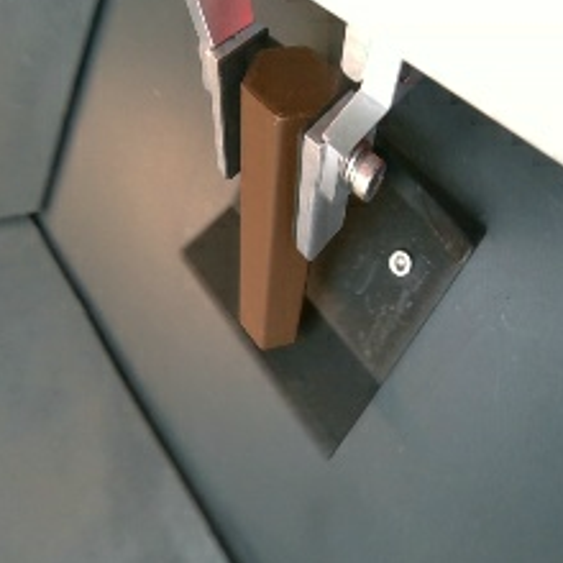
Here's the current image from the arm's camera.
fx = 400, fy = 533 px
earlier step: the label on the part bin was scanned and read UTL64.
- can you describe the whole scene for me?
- a metal gripper is holding a brown, many-sided bar upright between its two jaws. below it is a dark square recess with a small shiny screw in it, set in a grey-green surface. part of something pale and blurry fills the upper right corner.
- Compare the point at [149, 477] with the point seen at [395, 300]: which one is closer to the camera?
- the point seen at [395, 300]
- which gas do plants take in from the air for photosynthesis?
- carbon dioxide
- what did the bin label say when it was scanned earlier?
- the bin label read UTL64.
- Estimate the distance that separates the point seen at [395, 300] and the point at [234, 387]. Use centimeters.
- 12.0 cm
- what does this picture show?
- it shows a gripper holding a brown faceted bar over a dark square recess in a grey-green surface.
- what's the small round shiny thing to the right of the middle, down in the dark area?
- a screw head
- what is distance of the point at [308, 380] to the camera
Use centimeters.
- 21.1 cm
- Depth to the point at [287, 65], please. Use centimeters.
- 13.4 cm
